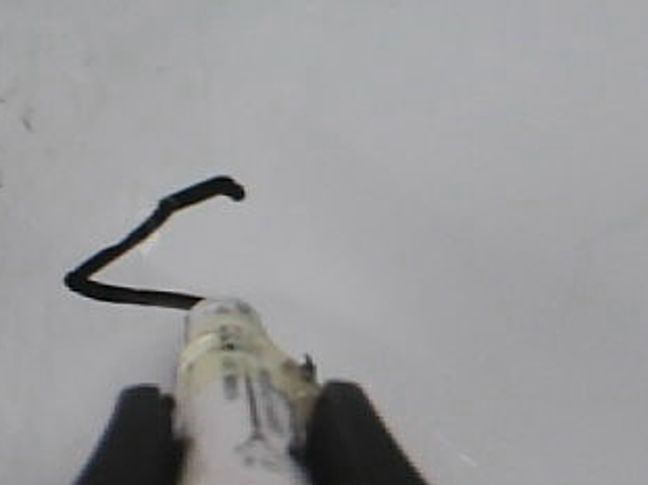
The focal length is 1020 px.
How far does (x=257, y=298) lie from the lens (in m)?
0.205

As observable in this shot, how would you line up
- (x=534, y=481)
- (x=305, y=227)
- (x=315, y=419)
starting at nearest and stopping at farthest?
1. (x=315, y=419)
2. (x=534, y=481)
3. (x=305, y=227)

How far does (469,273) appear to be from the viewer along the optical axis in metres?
0.195

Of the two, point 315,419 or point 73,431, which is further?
point 73,431

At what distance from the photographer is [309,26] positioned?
0.214 m

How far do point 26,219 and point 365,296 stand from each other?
79 mm

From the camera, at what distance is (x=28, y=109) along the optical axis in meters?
0.229

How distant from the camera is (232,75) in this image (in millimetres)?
217

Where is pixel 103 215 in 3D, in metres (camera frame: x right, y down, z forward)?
(-0.048, -0.006, 0.218)

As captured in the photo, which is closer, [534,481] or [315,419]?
[315,419]

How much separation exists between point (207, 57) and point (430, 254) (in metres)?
0.066

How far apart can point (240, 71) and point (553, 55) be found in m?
0.064

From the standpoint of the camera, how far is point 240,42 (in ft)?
0.714

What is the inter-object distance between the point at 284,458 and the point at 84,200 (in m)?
0.132

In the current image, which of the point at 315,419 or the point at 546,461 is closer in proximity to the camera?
the point at 315,419

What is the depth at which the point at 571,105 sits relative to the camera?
19.6 cm

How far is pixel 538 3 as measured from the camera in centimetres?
20.2

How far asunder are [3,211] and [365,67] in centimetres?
8.7

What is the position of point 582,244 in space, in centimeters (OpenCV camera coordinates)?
(4.7, 0.0, 19.1)

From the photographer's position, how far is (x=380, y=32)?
0.210 metres

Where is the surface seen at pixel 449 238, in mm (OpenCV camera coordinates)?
(24, -1, 197)

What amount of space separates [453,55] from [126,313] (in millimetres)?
86

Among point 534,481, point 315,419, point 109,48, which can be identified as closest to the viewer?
point 315,419
